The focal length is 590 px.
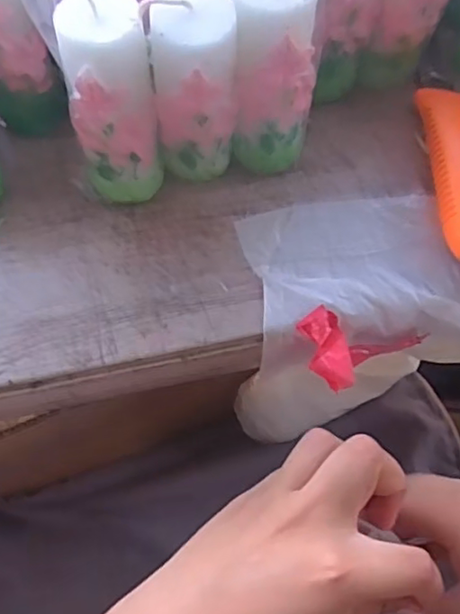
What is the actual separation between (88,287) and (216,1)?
0.15m

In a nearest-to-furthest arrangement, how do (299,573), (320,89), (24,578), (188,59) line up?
1. (299,573)
2. (188,59)
3. (320,89)
4. (24,578)

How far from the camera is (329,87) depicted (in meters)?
0.36

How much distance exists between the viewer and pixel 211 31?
0.26 metres

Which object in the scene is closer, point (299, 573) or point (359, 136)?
point (299, 573)

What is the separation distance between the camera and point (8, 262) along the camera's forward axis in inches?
12.68

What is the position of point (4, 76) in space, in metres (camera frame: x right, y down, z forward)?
(-0.119, -0.122, 0.314)

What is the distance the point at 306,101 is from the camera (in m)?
0.31

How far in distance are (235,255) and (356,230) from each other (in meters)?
0.07

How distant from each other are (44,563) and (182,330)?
0.24m

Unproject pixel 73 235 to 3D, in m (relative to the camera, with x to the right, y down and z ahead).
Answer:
(-0.088, -0.040, 0.331)

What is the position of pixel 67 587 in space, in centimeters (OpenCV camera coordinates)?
(-11.9, 20.6, 42.6)

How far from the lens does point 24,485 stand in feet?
1.47

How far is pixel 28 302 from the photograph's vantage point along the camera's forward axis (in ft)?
1.03

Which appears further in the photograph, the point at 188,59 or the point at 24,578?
the point at 24,578

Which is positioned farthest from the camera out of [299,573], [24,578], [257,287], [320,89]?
[24,578]

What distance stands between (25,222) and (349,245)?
182 millimetres

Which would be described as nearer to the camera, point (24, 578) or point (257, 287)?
point (257, 287)

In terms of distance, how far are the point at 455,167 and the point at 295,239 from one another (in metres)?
0.10

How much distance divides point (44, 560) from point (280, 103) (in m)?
0.35

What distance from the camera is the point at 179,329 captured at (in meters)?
0.31

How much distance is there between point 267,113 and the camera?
1.008 feet

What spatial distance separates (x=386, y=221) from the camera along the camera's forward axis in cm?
34.2
